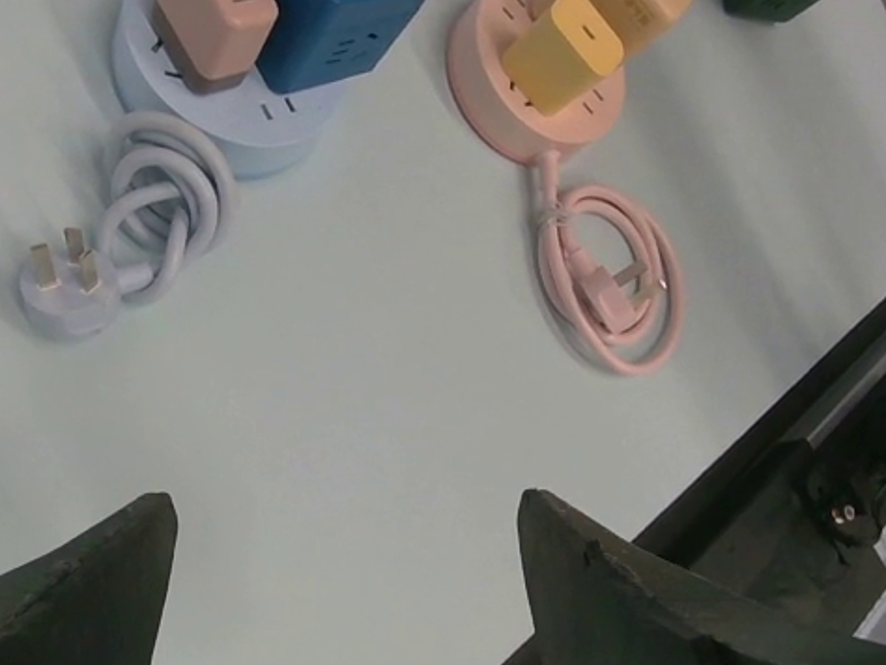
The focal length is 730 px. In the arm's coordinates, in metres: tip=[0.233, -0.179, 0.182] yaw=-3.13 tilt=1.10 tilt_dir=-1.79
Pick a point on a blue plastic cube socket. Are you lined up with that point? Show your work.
Blue plastic cube socket: pixel (342, 17)
Where the gripper would land if lowered straight down: (183, 526)
Offset right in the image ≈ 0.041 m
Offset up in the image ≈ 0.193 m
Image right, in the arm's axes = (cos(yaw), sin(yaw)) = (cos(-3.13), sin(-3.13)) = (-1.000, -0.012)
Image up, in the arm's axes = (-sin(yaw), cos(yaw)) = (0.012, -1.000)
Move = offset right * image right + offset up * image up = 0.041 * (-1.000, -0.012) + 0.193 * (0.012, -1.000) = (-0.039, -0.193) m
New position = tip + move = (0.233, -0.179) + (-0.039, -0.193) = (0.194, -0.372) m
Distance to move = sqrt((-0.039)^2 + (-0.193)^2) = 0.197 m
Lined up (within 0.02 m)? 0.197 >= 0.02, so no
